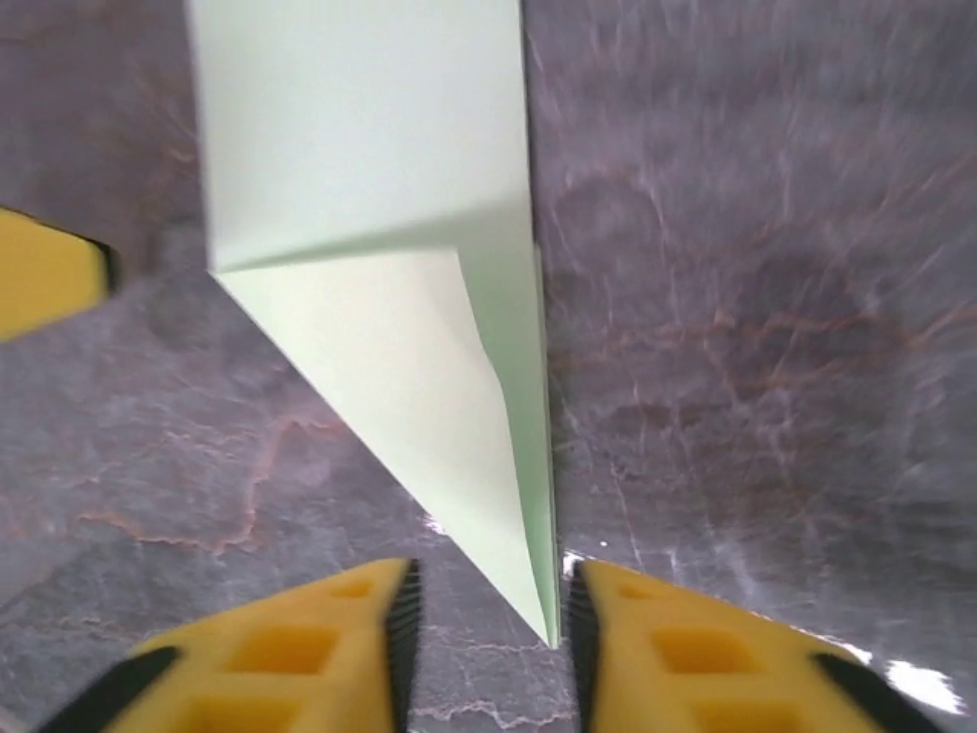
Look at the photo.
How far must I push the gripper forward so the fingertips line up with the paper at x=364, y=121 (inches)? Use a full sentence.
Counting only the direction the gripper points, the paper at x=364, y=121 is ahead of the jaw tips by 4 inches.
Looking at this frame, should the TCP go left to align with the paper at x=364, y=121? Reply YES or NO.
YES.
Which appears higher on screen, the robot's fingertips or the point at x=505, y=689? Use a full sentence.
The robot's fingertips are higher in the 2D image.
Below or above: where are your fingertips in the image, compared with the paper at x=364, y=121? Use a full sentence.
The fingertips appear below the paper at x=364, y=121 in the image.
